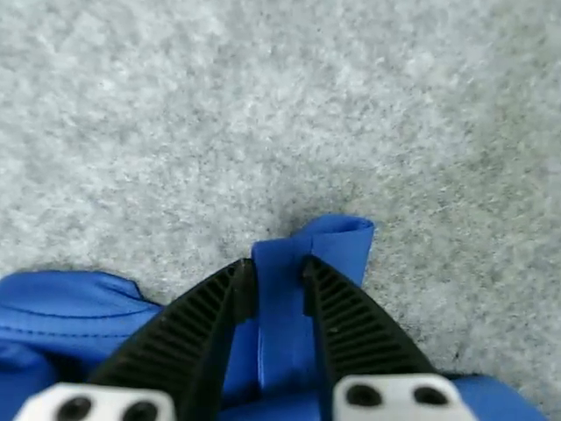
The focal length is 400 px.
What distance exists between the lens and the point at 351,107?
4.73 inches

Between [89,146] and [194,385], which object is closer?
[194,385]

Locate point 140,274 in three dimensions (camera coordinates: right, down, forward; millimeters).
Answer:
(-47, 26, 148)

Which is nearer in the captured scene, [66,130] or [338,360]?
[338,360]

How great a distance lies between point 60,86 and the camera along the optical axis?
118 mm

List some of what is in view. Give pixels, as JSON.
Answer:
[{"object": "blue shirt", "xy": [337, 238]}]

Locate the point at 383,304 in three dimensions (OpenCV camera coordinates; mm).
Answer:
(44, 39, 154)

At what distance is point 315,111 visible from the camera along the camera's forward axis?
0.392 ft

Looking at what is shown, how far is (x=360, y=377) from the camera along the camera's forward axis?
0.08 metres

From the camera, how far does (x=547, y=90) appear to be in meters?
0.12

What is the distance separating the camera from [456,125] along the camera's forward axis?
0.414ft

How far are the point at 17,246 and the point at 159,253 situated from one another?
0.05 meters

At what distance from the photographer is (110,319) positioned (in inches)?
5.65

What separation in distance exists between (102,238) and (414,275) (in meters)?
0.11

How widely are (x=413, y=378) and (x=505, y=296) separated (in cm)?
9.8

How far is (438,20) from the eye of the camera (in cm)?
11.5

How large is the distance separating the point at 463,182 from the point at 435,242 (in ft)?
0.08
